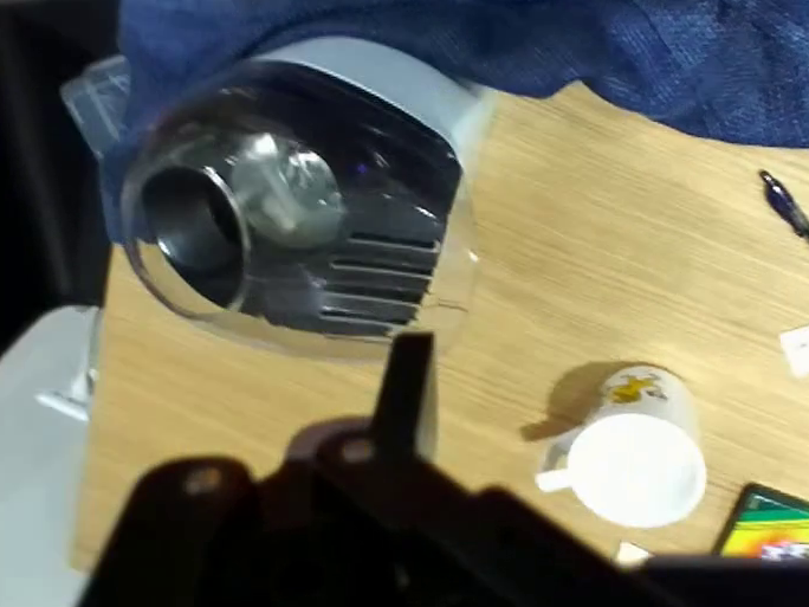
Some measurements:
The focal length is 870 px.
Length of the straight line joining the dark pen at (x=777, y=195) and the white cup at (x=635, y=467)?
21.7 cm
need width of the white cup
9.2 cm
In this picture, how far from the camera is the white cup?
62.6 cm
